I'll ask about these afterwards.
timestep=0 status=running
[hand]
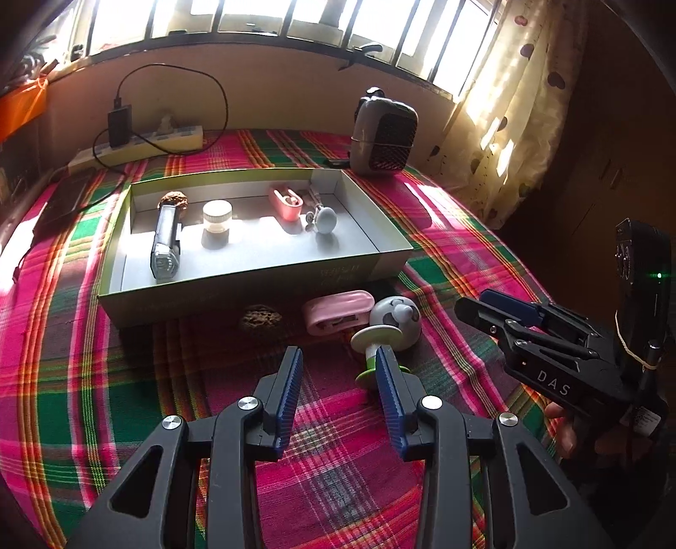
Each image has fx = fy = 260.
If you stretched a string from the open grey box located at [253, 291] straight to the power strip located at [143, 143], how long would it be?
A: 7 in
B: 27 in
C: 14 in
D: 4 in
C
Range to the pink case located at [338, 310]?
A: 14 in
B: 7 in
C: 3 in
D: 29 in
B
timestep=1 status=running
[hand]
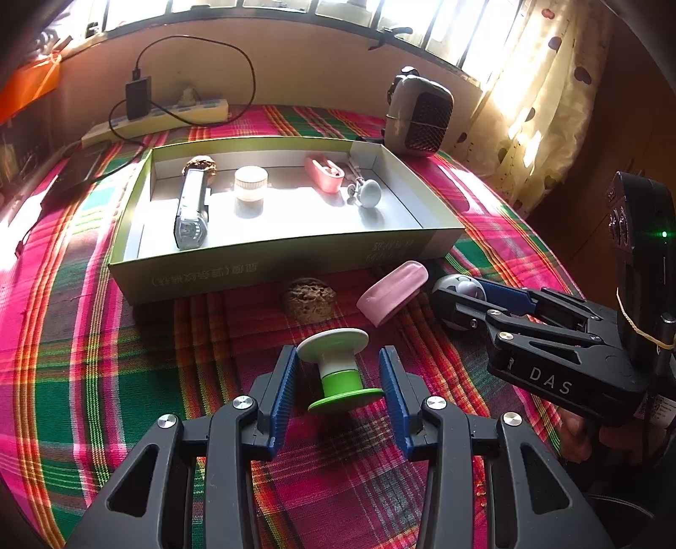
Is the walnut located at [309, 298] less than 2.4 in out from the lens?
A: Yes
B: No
B
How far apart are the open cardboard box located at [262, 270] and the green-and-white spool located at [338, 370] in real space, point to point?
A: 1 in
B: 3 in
B
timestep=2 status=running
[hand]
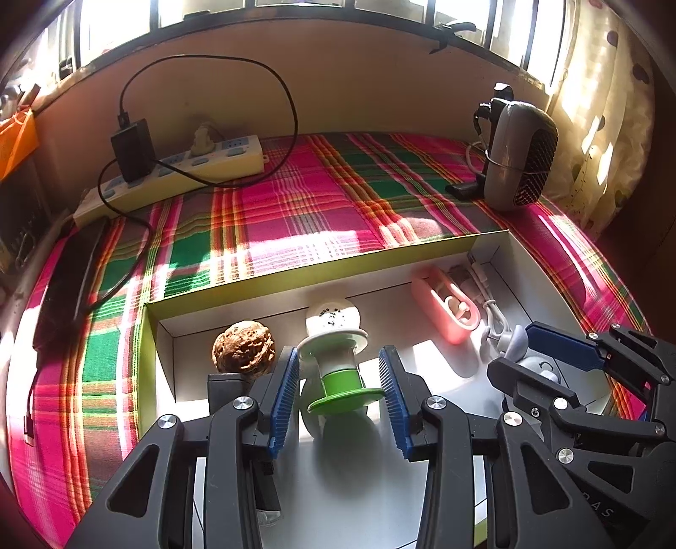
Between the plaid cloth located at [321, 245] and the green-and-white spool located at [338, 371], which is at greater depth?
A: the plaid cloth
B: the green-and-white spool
A
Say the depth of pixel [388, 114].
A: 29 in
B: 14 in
B
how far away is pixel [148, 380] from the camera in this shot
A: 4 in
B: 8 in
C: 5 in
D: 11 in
A
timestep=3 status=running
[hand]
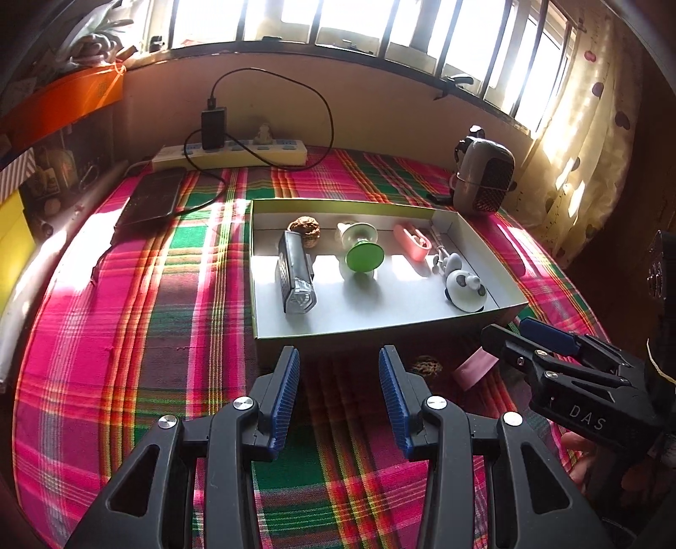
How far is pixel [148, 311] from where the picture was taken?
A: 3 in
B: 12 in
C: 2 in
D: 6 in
D
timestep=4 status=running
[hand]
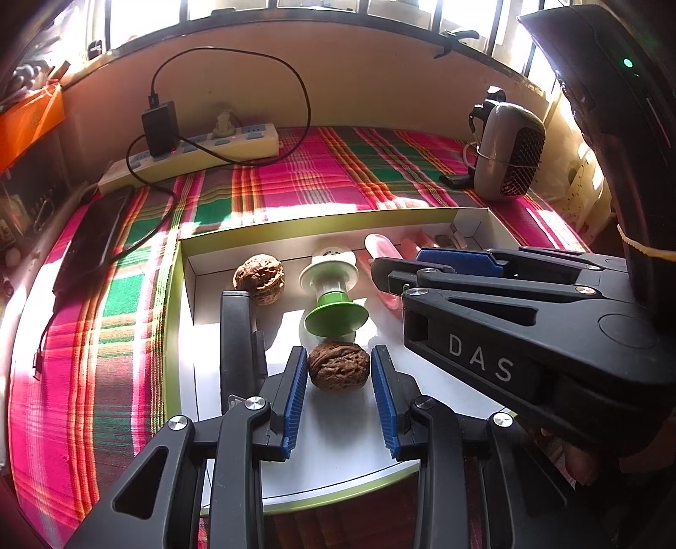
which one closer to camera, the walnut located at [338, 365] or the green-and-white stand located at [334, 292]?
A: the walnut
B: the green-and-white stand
A
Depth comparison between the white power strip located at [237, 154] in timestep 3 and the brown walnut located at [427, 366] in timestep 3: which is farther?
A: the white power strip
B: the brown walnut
A
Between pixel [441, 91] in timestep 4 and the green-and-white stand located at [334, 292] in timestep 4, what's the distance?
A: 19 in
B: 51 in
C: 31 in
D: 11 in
A
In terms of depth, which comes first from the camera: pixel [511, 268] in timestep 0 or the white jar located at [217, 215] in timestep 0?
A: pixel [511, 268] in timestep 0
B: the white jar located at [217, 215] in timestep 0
B
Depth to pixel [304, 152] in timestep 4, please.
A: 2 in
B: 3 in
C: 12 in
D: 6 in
C
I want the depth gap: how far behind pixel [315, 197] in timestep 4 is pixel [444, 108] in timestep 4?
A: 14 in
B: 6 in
B
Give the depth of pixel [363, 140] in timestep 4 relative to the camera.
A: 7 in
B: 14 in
B
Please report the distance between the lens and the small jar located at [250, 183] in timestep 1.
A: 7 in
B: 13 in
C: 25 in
A
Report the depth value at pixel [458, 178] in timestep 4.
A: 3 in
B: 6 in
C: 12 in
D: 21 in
C
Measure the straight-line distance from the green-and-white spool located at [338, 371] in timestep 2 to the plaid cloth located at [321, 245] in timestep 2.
4 in
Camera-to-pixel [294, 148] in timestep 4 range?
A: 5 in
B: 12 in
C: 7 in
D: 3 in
B
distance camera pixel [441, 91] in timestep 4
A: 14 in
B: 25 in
A
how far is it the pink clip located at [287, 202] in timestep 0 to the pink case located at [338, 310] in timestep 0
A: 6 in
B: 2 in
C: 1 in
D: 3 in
A
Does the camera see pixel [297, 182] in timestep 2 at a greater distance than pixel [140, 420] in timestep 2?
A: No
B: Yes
B
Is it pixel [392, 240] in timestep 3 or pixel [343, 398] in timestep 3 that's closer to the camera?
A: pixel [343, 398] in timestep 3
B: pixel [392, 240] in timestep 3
A
